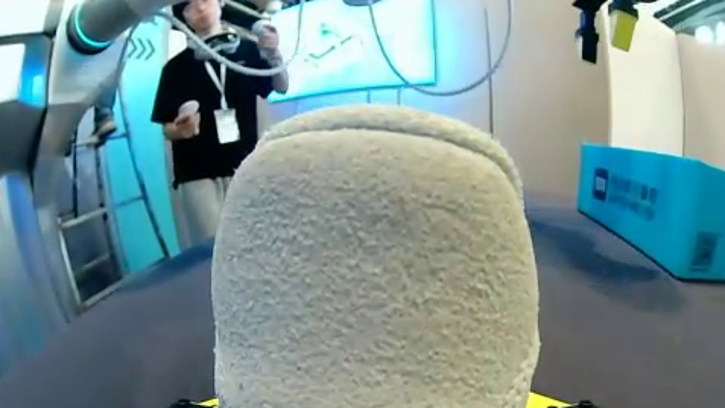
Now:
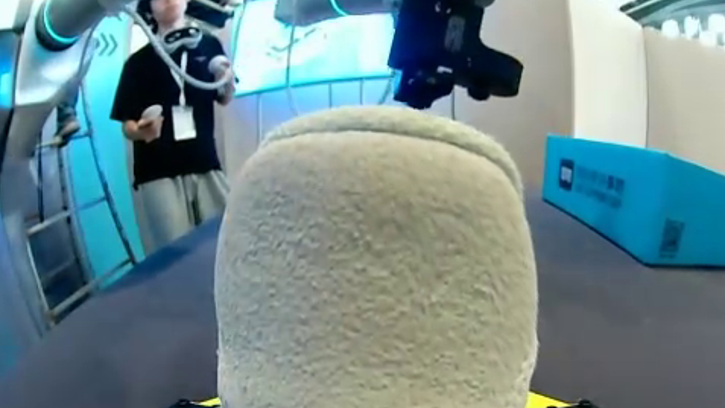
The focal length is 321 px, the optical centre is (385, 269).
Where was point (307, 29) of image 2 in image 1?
[344, 36]
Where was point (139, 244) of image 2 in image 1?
[175, 242]
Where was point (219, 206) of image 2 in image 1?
hidden
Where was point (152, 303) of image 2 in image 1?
[176, 298]
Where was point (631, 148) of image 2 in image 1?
[664, 156]
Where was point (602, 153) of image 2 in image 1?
[636, 161]
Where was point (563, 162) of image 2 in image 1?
[597, 171]
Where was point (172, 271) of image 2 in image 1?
[199, 269]
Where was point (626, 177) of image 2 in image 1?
[660, 186]
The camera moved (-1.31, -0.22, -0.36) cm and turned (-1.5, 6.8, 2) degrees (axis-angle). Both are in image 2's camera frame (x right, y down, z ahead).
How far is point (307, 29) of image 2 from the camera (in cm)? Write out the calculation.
In image 1: (344, 36)
Lens distortion: too large to triangulate
Estimated depth ≈ 134.2 cm
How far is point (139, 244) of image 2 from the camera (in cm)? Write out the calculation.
In image 1: (175, 242)
Lens distortion: too large to triangulate
Estimated depth ≈ 186.0 cm
